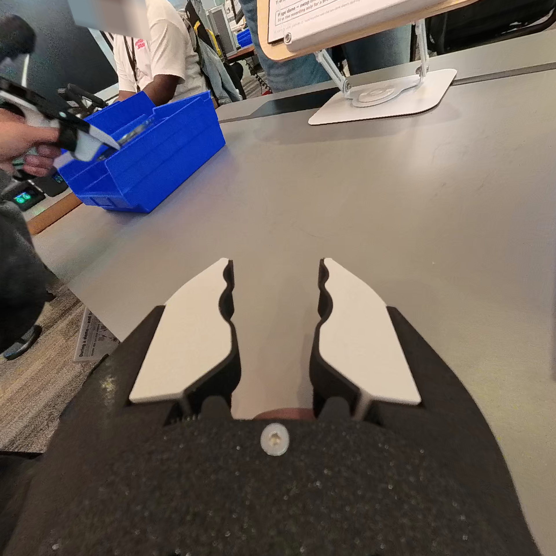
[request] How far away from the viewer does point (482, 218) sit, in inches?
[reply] 8.0 in
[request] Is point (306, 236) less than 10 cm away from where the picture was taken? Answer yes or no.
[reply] no
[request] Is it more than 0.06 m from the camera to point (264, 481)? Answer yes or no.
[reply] no
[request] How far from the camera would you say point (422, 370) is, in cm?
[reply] 6.8 cm
